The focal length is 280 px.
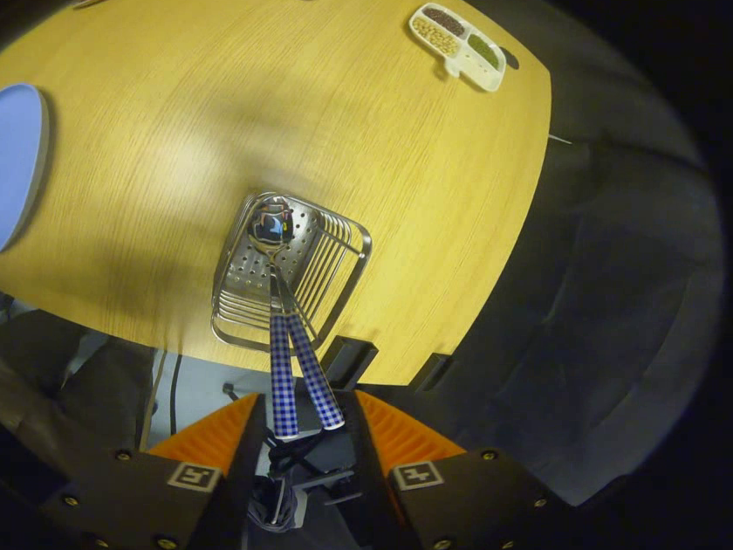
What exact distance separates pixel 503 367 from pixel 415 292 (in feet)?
1.354

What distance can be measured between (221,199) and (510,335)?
1.966ft

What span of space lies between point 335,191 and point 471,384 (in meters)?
0.554

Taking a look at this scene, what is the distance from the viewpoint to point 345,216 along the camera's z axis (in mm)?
260

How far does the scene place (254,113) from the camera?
186mm

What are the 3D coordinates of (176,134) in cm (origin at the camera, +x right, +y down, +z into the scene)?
(-15.0, -13.9, 16.5)

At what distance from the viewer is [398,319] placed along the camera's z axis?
1.117 feet

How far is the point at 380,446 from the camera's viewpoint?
0.087 metres

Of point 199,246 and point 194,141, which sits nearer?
point 194,141

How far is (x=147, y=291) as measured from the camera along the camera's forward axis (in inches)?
8.11

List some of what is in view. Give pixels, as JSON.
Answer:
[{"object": "wire cutlery holder", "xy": [347, 252]}]

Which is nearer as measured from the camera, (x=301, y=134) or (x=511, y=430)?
(x=301, y=134)

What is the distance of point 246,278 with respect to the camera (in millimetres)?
242

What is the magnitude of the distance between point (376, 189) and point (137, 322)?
289 mm

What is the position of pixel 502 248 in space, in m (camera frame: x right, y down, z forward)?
(0.199, -0.043, 0.372)

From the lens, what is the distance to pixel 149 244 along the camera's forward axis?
0.193 m

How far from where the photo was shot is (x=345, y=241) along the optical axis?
0.872ft

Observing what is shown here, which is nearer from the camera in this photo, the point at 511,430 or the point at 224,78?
the point at 224,78
